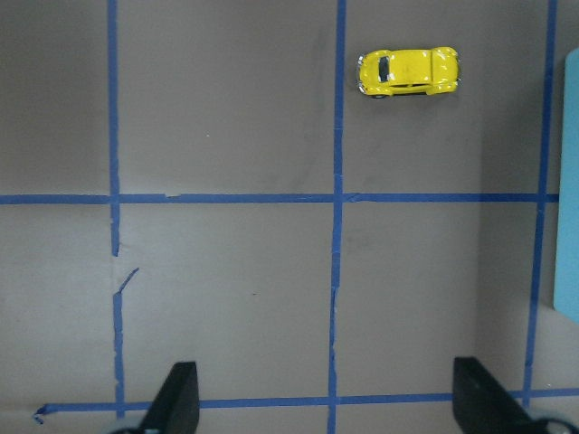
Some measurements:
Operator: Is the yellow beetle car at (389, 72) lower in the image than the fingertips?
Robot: No
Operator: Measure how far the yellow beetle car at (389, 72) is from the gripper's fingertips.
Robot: Approx. 14.1 inches
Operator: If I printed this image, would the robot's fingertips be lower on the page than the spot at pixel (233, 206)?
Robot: Yes
